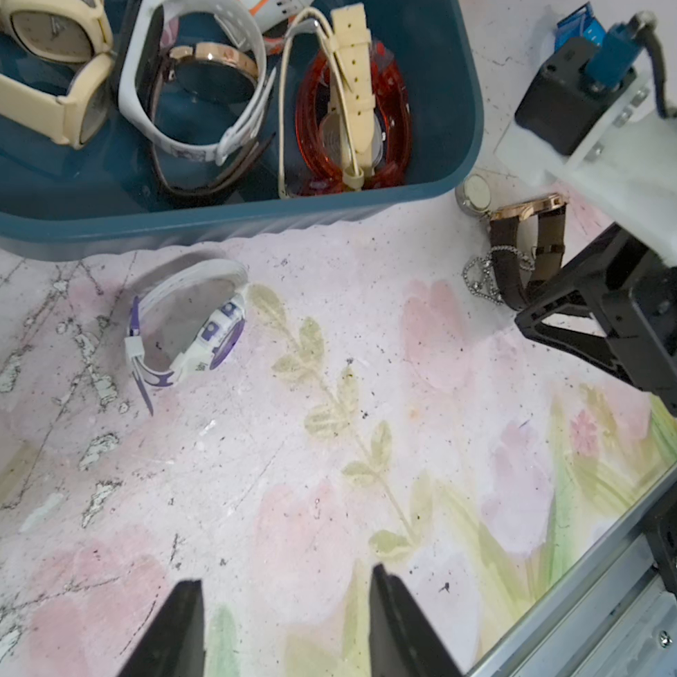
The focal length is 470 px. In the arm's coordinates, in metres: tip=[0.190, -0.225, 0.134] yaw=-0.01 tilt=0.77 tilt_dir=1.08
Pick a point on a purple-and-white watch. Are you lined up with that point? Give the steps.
Purple-and-white watch: pixel (208, 351)
Where the gripper would land if lowered straight down: (172, 518)
Gap right in the picture ≈ 0.006 m
Gap up in the picture ≈ 0.066 m
Picture right, in the arm's axes = (cos(yaw), sin(yaw)) = (cos(-0.01), sin(-0.01)) = (1.000, -0.010)
Picture up, in the arm's axes = (-sin(yaw), cos(yaw)) = (0.010, 1.000)
Move = gap right × picture right + gap up × picture up = 0.006 × (1.000, -0.010) + 0.066 × (0.010, 1.000) = (0.007, 0.066) m
Goal = tip + move = (0.190, -0.225) + (0.007, 0.066) = (0.197, -0.159) m
Distance to move = √(0.007² + 0.066²) = 0.066 m
Lined up (within 0.02 m)? 0.066 ≥ 0.02, so no
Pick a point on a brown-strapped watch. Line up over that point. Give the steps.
Brown-strapped watch: pixel (212, 80)
Where the gripper would land if lowered straight down: (172, 518)
Gap right in the picture ≈ 0.007 m
Gap up in the picture ≈ 0.194 m
Picture right, in the arm's axes = (cos(yaw), sin(yaw)) = (cos(-0.01), sin(-0.01)) = (1.000, -0.010)
Picture up, in the arm's axes = (-sin(yaw), cos(yaw)) = (0.010, 1.000)
Move = gap right × picture right + gap up × picture up = 0.007 × (1.000, -0.010) + 0.194 × (0.010, 1.000) = (0.009, 0.194) m
Goal = tip + move = (0.190, -0.225) + (0.009, 0.194) = (0.199, -0.031) m
Distance to move = √(0.009² + 0.194²) = 0.194 m
Lined up already (within 0.02 m)? 0.194 ≥ 0.02, so no
